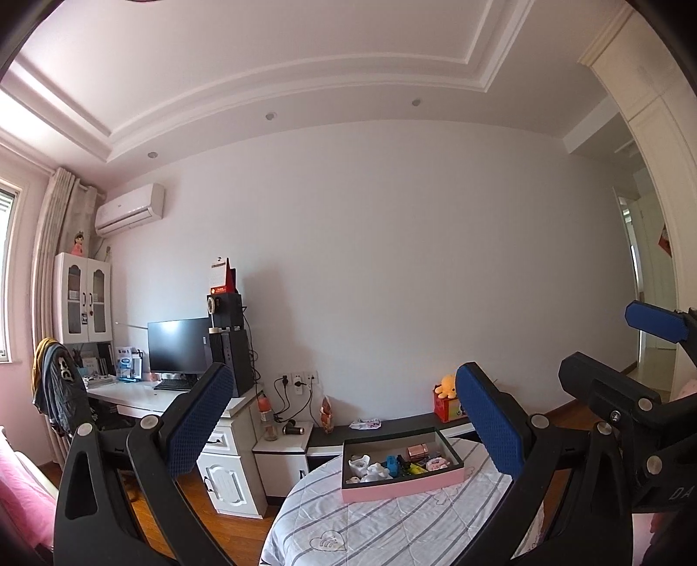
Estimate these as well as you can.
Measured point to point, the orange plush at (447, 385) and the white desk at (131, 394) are 2.0 m apart.
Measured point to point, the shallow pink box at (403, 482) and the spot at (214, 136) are 2.3 m apart.
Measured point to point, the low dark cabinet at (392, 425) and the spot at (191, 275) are 1.7 m apart.
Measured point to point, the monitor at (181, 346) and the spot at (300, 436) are 1.0 m apart.
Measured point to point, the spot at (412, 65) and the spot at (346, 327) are 1.8 m apart.
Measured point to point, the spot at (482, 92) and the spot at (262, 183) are 1.8 m apart.
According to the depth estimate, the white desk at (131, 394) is 1.2 m from the camera.
